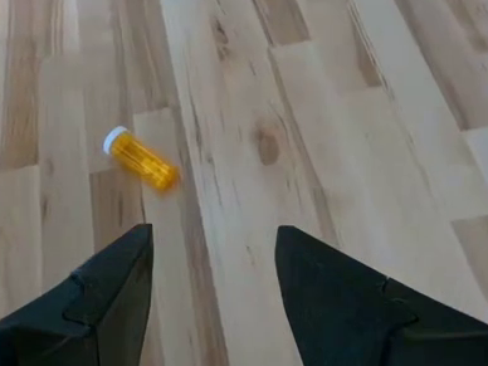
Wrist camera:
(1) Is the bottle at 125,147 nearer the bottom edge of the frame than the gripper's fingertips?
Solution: No.
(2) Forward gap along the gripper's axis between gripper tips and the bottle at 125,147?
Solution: ~8.8 in.
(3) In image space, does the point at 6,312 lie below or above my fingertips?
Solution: Below.
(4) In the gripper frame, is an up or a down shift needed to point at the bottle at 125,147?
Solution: Down.
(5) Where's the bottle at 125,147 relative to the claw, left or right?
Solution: Left.
